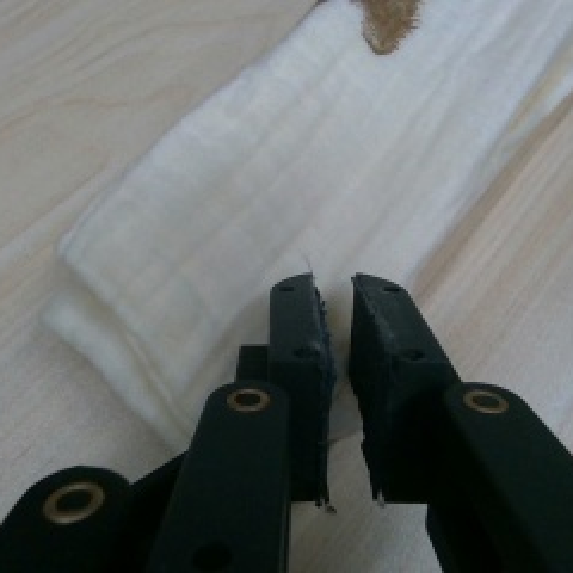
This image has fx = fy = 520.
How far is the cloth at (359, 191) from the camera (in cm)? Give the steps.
Physical span ≈ 6.6 cm
Edge pixels: (249, 69), (422, 261)
Span in pixels = √((422 - 249)² + (261 - 69)²) = 258 px
Depth = focal length × physical span / span in pixels = 520 × 6.6 / 258 = 13.3 cm
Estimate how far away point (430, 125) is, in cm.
13.5
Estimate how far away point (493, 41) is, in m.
0.156
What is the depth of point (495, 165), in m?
0.141
